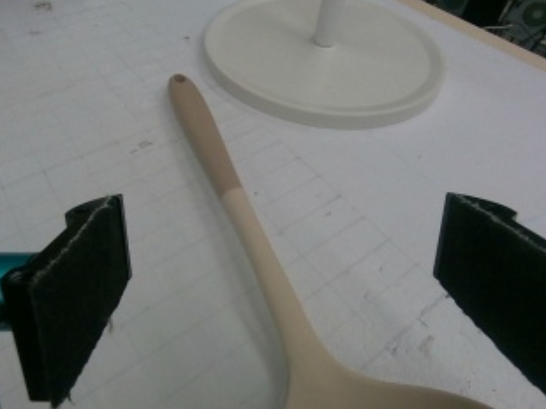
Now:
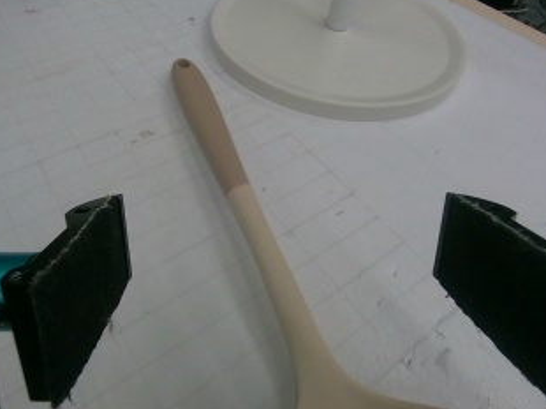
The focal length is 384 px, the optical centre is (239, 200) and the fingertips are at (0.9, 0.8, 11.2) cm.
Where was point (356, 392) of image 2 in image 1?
[345, 376]
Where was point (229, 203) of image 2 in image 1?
[224, 206]
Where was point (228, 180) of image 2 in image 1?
[222, 184]
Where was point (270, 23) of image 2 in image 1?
[260, 41]
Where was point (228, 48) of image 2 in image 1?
[221, 64]
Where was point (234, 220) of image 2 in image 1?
[228, 222]
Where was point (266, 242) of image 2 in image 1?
[258, 240]
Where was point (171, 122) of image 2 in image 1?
[168, 133]
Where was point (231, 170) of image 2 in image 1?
[225, 175]
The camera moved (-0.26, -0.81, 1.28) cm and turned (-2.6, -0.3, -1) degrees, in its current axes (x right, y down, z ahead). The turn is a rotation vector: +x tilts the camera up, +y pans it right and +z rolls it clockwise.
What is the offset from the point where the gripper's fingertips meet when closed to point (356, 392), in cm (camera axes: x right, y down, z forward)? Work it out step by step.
Match in image 1: (345, 376)
Lens distortion: small
Corrected for the turn = (345, 376) rotated by (2.6, 0.3, 1) degrees = (342, 357)
Shift in y = 357 - 392 = -35 px
Pixels from centre = 357 - 200 = 157 px
Depth = (focal length * move down - pixels from centre * move ahead) / shift = (384 * (-0.81) - 157 * 1.28) / (-35) = (-311.04 - 200.96) / (-35) = -512 / (-35) = 14.6 cm
Right of the camera = (x - centre x) * depth / focal length = (356 - 239) * 14.6 / 384 = 4.4 cm
Down from the camera = (y - centre y) * depth / focal length = (392 - 200) * 14.6 / 384 = 7.3 cm
From the fingertips = (right, down, depth) - fingertips = (4.4, 7.3, 14.6) - (0.9, 0.8, 11.2) = (3.5, 6.5, 3.4) cm
Between the fingers? no
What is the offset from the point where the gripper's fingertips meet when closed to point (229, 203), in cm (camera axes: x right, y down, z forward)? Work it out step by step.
Match in image 1: (224, 206)
Lens distortion: small
Corrected for the turn = (224, 206) rotated by (2.6, 0.3, 1) degrees = (226, 188)
Shift in y = 188 - 203 = -15 px
Pixels from centre = 188 - 200 = -12 px
Depth = (focal length * move down - pixels from centre * move ahead) / shift = (384 * (-0.81) - (-12) * 1.28) / (-15) = (-311.04 - (-15.36)) / (-15) = -295.68 / (-15) = 19.7 cm
Right of the camera = (x - centre x) * depth / focal length = (229 - 239) * 19.7 / 384 = -0.5 cm
Down from the camera = (y - centre y) * depth / focal length = (203 - 200) * 19.7 / 384 = 0.2 cm
From the fingertips = (right, down, depth) - fingertips = (-0.5, 0.2, 19.7) - (0.9, 0.8, 11.2) = (-1.4, -0.6, 8.5) cm
Between the fingers? no
